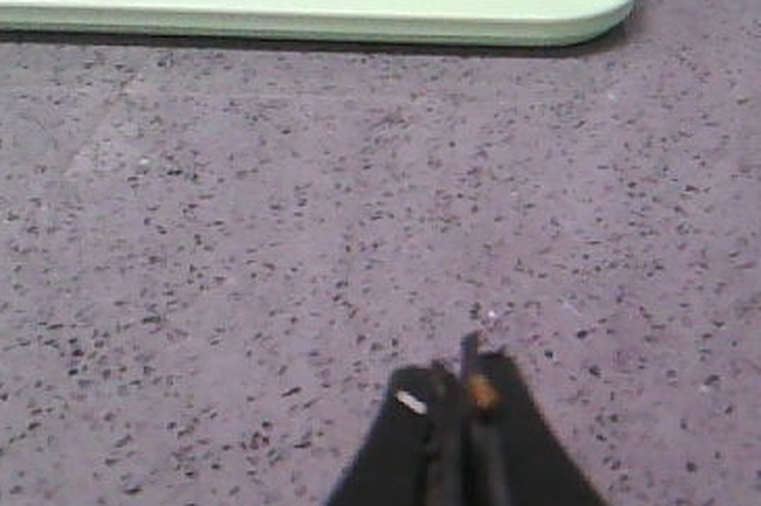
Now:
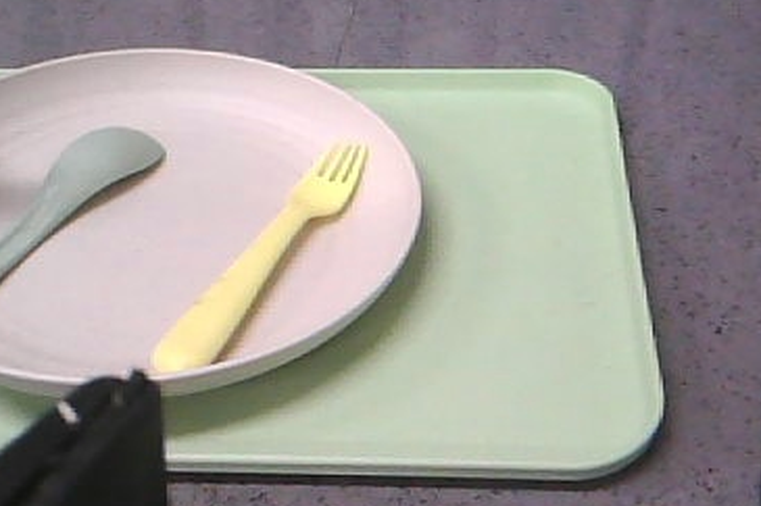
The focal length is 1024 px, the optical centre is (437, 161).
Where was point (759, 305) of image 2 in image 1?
out of view
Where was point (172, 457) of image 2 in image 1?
[126, 18]
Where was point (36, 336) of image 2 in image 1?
out of view
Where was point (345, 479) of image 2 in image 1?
[306, 46]
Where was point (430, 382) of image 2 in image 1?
out of view
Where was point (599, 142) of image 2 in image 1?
out of view
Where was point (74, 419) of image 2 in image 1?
on the gripper
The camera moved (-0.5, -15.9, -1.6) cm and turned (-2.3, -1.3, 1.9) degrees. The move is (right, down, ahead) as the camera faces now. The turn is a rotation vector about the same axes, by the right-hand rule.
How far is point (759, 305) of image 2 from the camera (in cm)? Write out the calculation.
Same point in image 1: out of view, so can't triangulate
Depth ≈ 41.7 cm
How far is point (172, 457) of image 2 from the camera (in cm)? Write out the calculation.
Same point in image 1: (126, 18)
Lens distortion: small
Without the rotation = (126, 18) rotated by (2.3, 1.3, -1.9) degrees = (144, -13)
Disparity in y = -13 - 457 = -470 px
Pixels from centre = -13 - 161 = -174 px
Depth = (focal length × move down - pixels from centre × move ahead) / disparity = (1024 × (-15.9) - (-174) × (-1.6)) / (-470) = (-16281.6 - 278.4) / (-470) = -16560 / (-470) = 35.2 cm
